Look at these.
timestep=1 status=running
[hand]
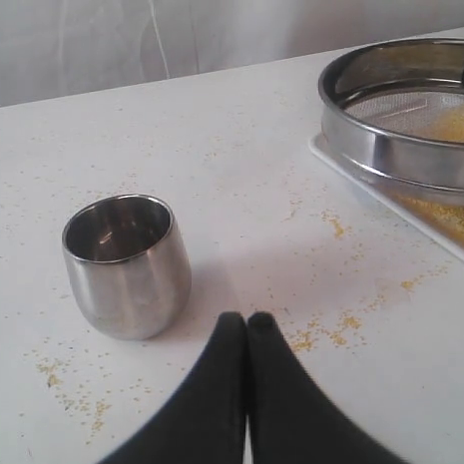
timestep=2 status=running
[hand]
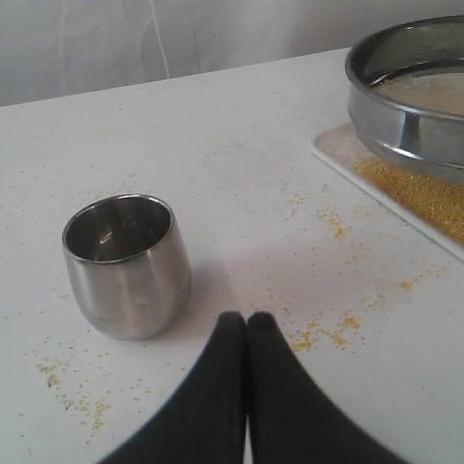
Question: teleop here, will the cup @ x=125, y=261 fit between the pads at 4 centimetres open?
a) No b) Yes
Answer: a)

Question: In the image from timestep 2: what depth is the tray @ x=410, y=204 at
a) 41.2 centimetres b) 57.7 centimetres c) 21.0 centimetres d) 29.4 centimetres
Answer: a)

